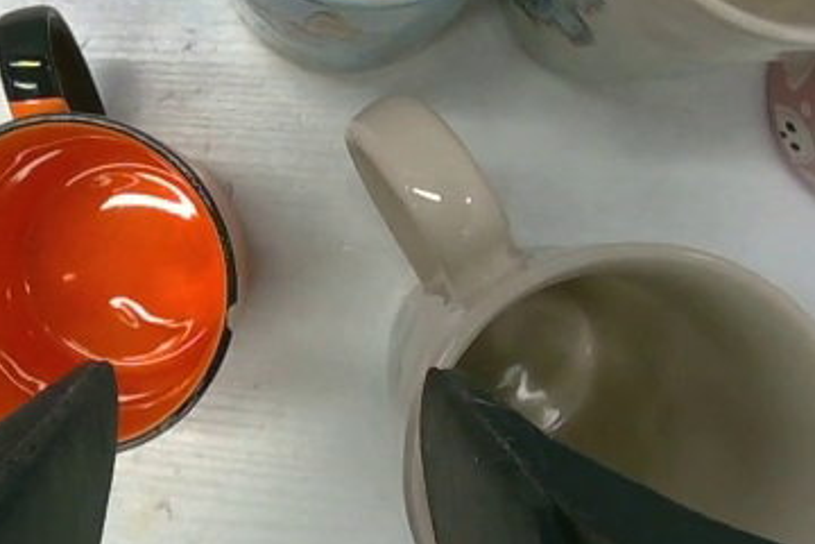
Query: From which side should air be blown at the cream mug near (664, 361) to move it toward the photo's middle, left or right?
Result: Right
Query: Drawing a vertical divider line midway between the handle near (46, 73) and the cream mug, which side of it is the handle on, right or left?
Result: Left
Query: Which direction, right or left, would you tug the handle to get it farther from the middle of the image?
Result: Left
